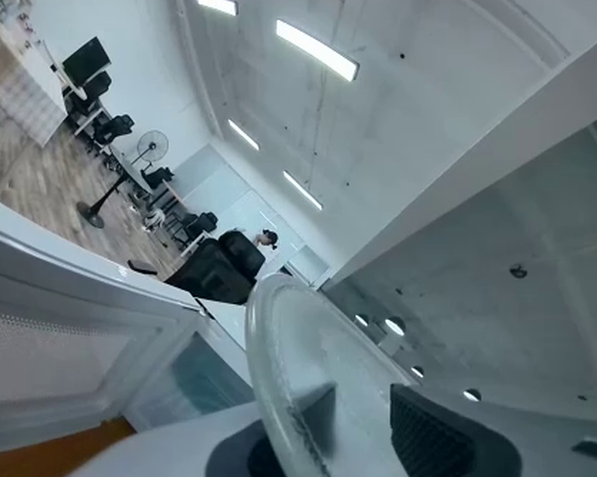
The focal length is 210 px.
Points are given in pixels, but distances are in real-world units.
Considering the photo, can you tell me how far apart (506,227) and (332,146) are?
8.589 ft

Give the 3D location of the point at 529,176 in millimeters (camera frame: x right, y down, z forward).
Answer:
(1770, -622, 1117)

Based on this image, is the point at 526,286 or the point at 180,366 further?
the point at 526,286

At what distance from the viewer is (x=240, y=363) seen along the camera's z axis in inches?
10.12

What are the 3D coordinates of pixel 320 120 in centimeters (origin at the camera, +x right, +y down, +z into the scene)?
(25.8, -174.4, 309.7)

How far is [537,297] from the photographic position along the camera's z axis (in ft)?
4.53

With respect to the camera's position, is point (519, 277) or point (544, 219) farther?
point (519, 277)

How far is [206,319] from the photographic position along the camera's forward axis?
0.28m

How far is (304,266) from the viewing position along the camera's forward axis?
491.3 cm

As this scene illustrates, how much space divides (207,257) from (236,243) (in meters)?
0.20

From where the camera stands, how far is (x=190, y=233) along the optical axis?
4680 millimetres

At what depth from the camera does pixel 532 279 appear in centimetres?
139.3

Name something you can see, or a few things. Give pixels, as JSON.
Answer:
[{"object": "plate", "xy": [306, 414]}]

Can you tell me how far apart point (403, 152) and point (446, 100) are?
31.15 inches

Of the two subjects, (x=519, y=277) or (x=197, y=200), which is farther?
(x=197, y=200)

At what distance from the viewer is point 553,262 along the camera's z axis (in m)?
1.14

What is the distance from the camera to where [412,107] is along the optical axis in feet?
6.31

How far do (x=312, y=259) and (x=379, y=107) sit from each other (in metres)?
3.43
